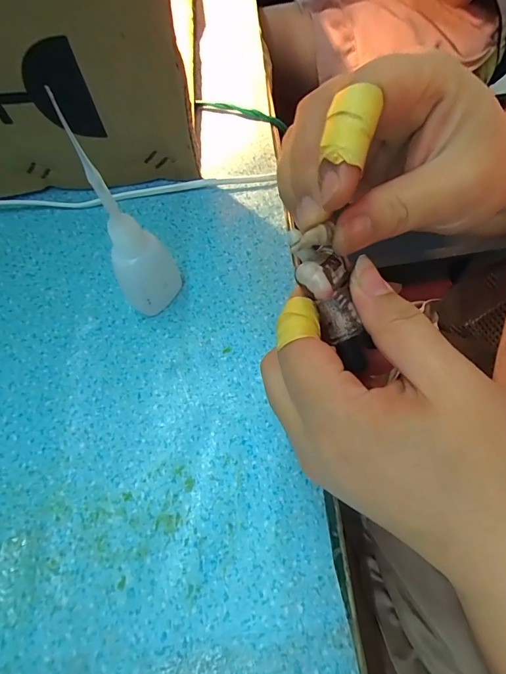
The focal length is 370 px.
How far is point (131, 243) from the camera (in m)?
0.170
